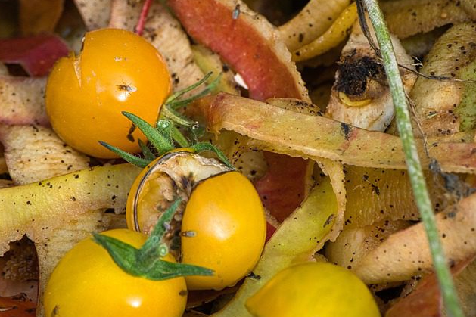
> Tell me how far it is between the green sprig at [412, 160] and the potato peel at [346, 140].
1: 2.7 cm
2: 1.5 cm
1: 2.7 cm
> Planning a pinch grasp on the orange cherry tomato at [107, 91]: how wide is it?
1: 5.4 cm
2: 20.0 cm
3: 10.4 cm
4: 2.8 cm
4: 2.8 cm
